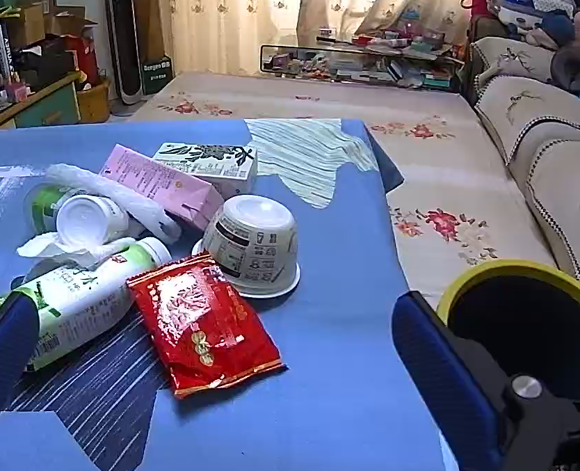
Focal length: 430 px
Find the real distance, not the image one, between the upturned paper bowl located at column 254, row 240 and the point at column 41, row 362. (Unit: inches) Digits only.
7.2
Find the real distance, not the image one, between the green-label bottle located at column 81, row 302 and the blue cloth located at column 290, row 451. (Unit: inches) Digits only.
6.8
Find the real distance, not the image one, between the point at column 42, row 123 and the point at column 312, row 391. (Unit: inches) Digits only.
82.5
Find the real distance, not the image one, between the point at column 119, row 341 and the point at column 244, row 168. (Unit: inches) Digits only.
9.2
